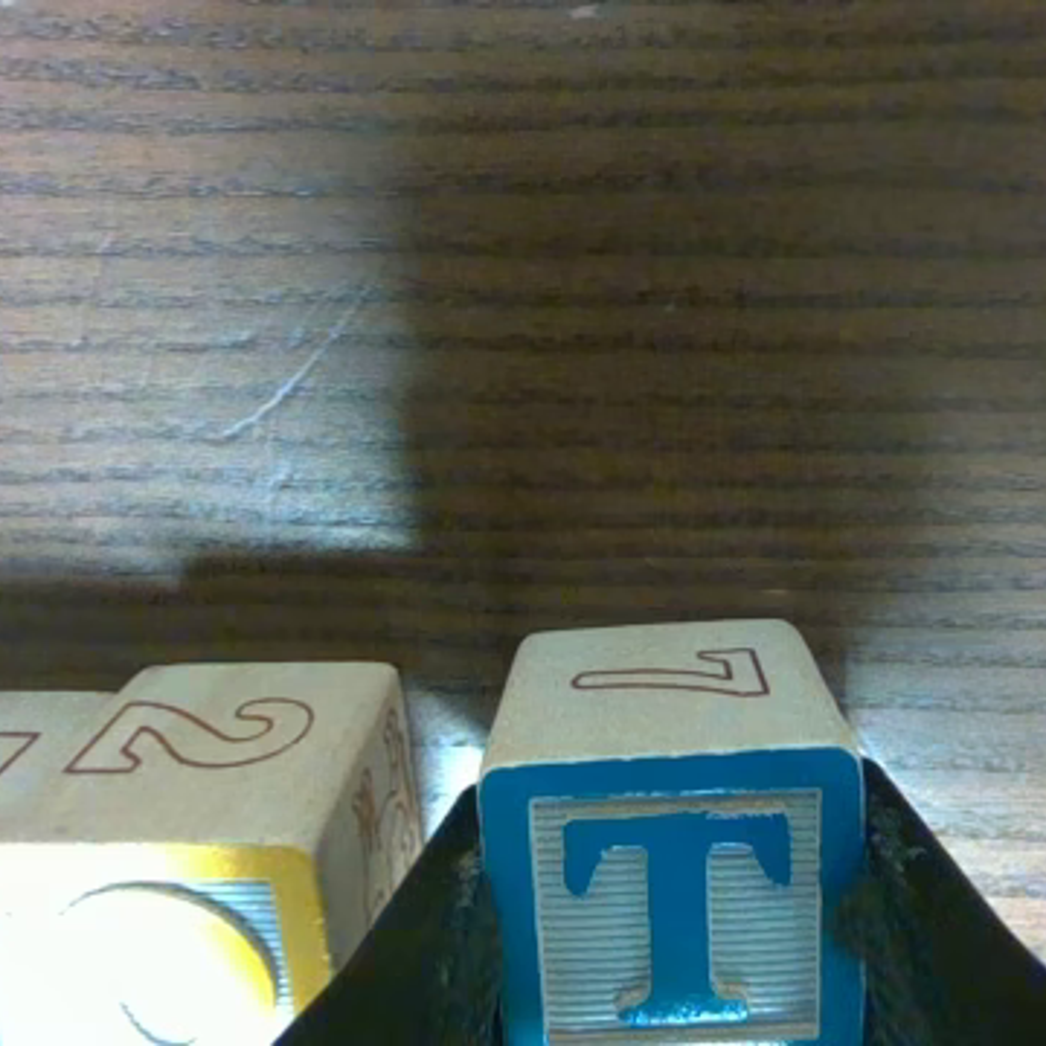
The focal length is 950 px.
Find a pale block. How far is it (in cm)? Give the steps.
Location: (669, 774)
Opposite edges: (483, 833), (861, 833)
Span in the image = 861 - 483 = 378 px
Physical span: about 3.0 cm
Distance = focal length * physical span / span in the image = 950 * 3.0 / 378 = 7.5 cm
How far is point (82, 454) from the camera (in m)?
0.095
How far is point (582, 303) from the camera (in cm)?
9.0
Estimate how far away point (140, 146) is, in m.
0.085
